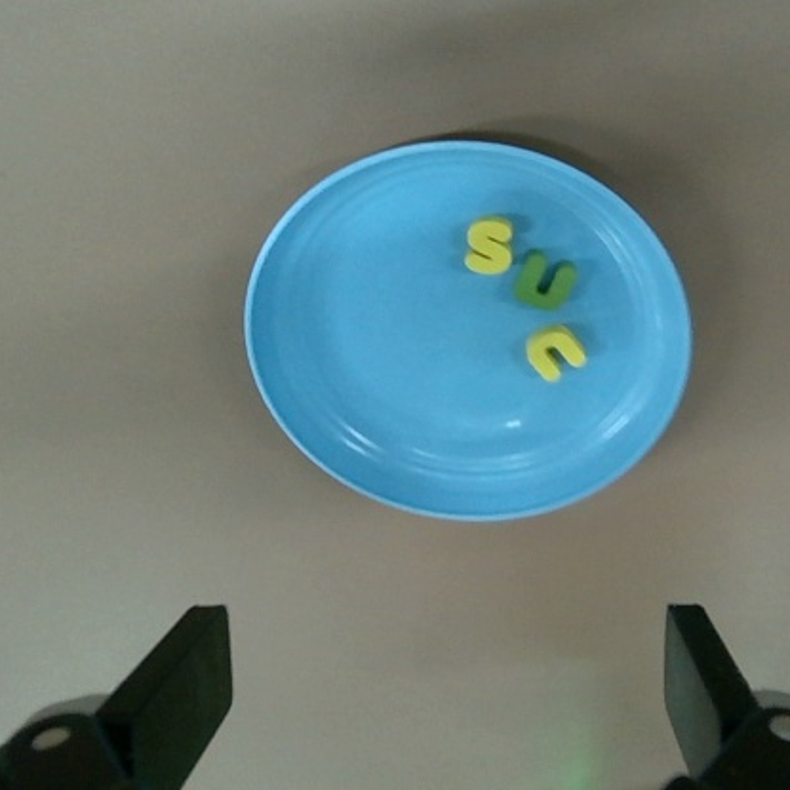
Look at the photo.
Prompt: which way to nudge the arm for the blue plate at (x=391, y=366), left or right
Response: Left

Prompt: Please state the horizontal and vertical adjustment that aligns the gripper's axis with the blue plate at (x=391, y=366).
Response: Left by 1.6 inches / up by 1.3 inches

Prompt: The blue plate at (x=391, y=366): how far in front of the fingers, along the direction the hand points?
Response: 7.4 inches

